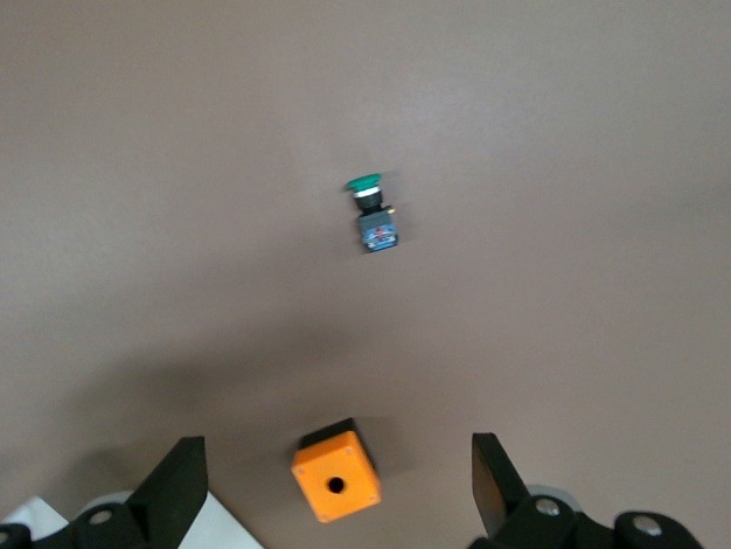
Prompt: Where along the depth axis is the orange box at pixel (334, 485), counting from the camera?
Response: 50.6 centimetres

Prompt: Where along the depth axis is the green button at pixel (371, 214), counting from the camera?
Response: 47.3 centimetres

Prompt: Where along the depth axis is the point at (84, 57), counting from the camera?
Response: 46.6 centimetres

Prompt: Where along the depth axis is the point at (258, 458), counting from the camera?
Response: 56.3 centimetres

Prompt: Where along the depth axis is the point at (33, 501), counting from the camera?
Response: 41.2 centimetres

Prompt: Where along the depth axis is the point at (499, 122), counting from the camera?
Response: 47.7 centimetres

